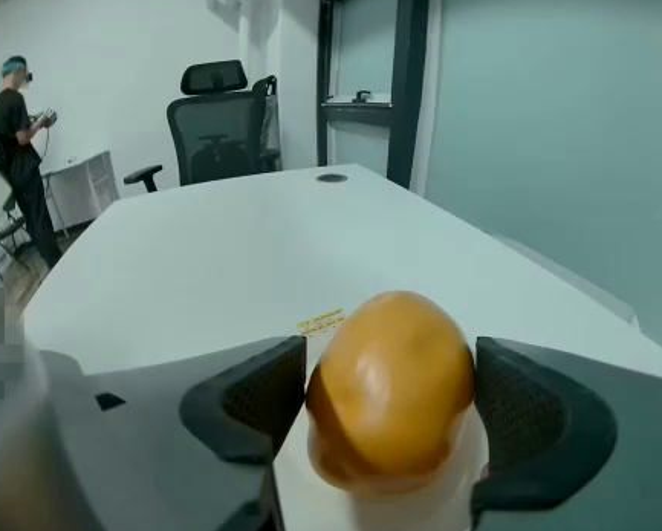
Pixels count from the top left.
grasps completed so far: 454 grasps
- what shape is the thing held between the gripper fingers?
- it's a rounded, egg-like shape.
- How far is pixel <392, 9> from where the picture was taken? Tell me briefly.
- 64.6 centimeters or so.
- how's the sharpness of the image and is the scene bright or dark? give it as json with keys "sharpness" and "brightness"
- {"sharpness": "a bit soft", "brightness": "bright"}
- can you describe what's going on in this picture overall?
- a gripper with dark, textured fingertips is holding a shiny orange-brown object over a white table. behind the table there's an empty black office chair and a window with a dark frame. off to the left, a person in dark clothes is standing and holding something in their hands.
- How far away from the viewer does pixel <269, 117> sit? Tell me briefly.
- Pixel <269, 117> sits about 148.5 centimeters away.
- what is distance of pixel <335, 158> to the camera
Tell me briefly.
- Somewhere near 165.5 centimeters.
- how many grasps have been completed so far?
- 454 grasps
